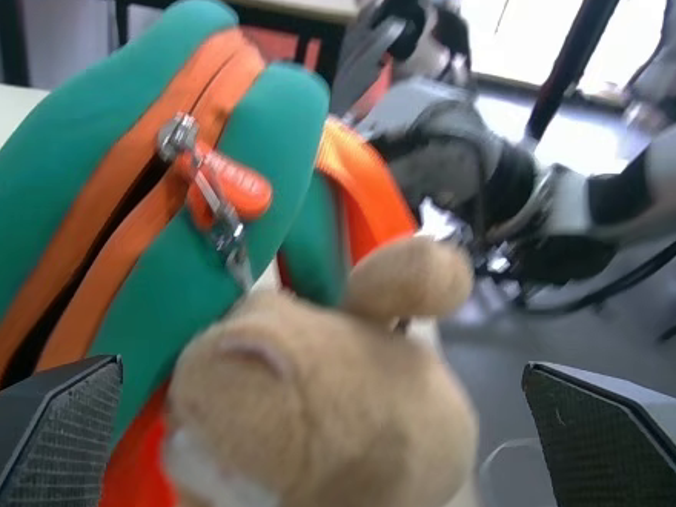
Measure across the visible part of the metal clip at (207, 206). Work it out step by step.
Real size ≈ 4.3 cm
Edges: (170, 123), (246, 291)
Size in the image = sqrt((246 - 170)^2 + (291 - 123)^2) = 184 px
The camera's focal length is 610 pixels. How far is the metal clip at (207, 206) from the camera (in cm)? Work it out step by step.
Depth = focal length * real size / size in the image = 610 * 4.3 / 184 = 14.3 cm
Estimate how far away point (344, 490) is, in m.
0.135
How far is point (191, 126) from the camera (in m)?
0.142
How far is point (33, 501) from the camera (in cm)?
6.7
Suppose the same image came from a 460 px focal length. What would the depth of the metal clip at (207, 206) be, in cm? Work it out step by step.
Depth = focal length * real size / size in the image = 460 * 4.3 / 184 = 10.8 cm
